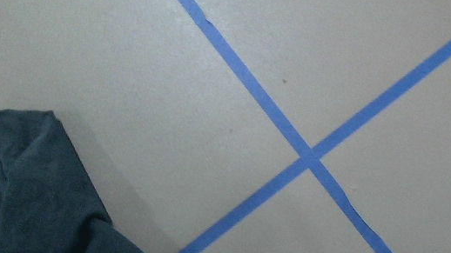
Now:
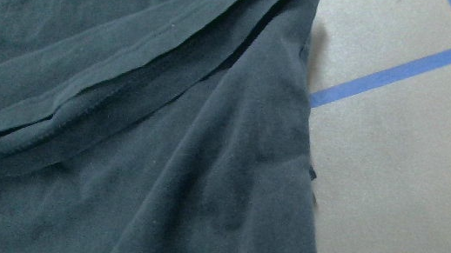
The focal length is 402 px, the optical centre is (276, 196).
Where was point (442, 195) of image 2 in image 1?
out of view
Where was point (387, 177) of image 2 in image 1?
out of view
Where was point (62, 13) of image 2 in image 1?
out of view
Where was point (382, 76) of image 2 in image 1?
[240, 210]
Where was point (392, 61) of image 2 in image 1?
[243, 193]
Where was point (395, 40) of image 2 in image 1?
[239, 172]
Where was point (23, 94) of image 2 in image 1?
out of view
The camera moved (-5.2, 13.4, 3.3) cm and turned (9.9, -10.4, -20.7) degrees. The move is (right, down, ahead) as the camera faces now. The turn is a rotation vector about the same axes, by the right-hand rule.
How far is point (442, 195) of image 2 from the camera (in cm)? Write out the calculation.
In image 1: out of view, so can't triangulate
Depth by eye ~ 22.5 cm
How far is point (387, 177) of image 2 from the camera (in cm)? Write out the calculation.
In image 1: out of view, so can't triangulate
Depth by eye ~ 23.2 cm
